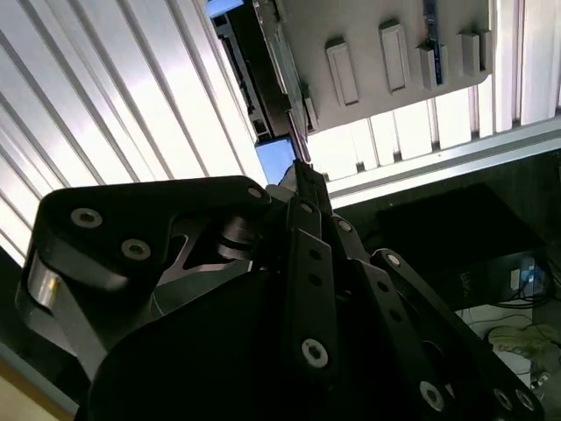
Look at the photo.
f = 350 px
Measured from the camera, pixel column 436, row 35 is 27.4 cm away.
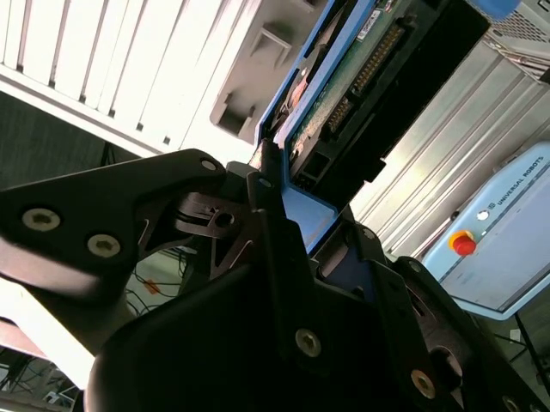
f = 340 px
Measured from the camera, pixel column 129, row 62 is 42.1 cm away.
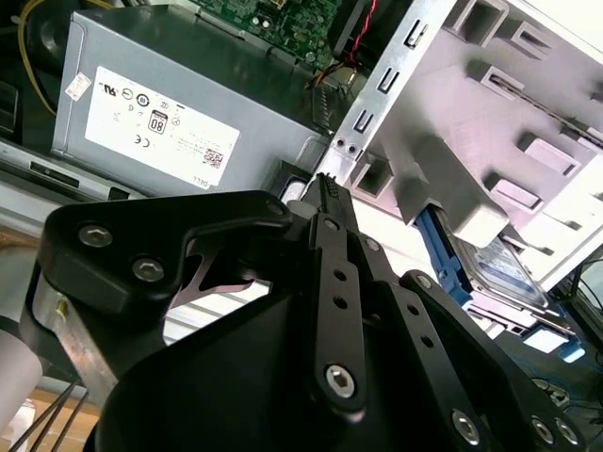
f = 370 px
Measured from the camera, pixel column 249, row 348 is 7.1 cm away.
